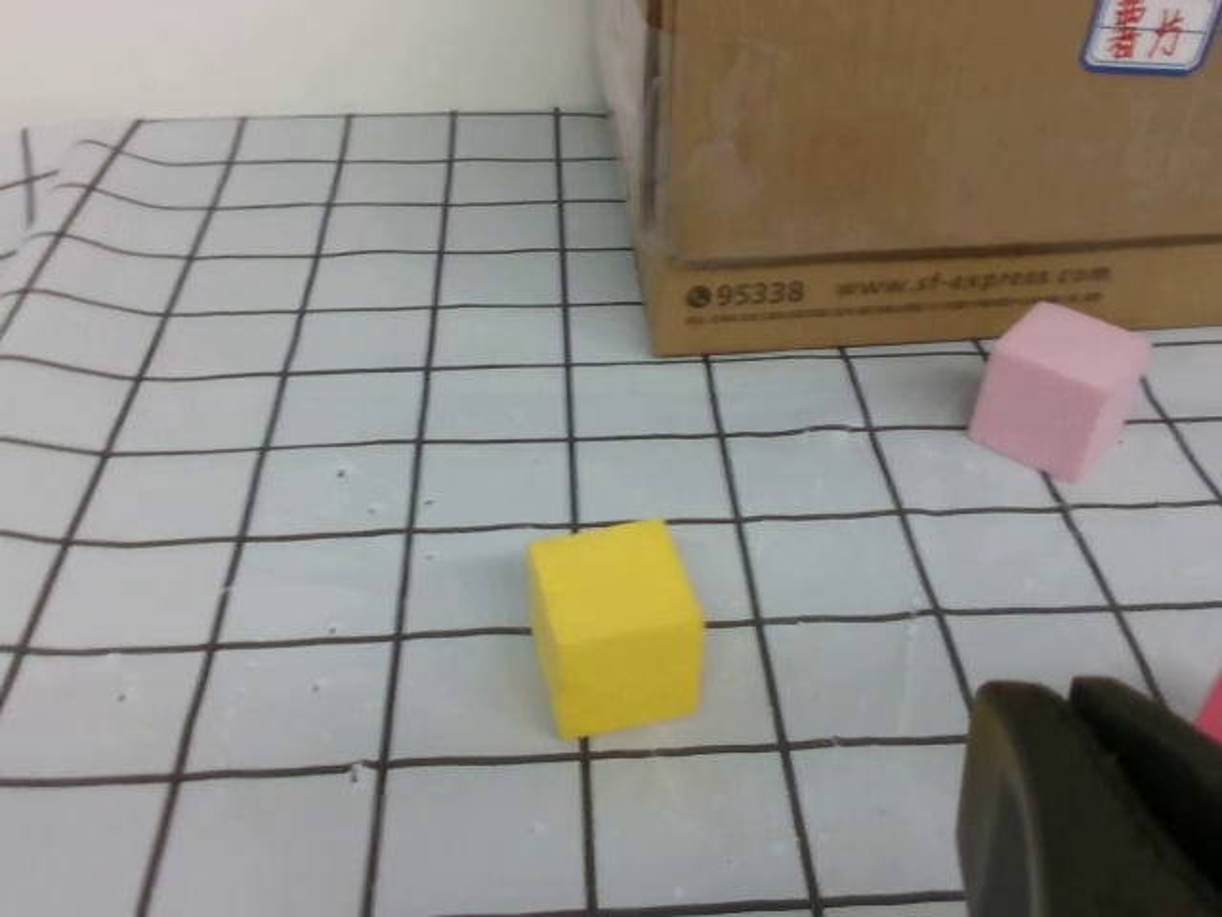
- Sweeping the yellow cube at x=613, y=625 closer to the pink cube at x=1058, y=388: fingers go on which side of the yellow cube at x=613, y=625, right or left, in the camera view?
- left
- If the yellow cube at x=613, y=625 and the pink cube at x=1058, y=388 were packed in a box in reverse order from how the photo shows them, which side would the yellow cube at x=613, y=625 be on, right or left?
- right
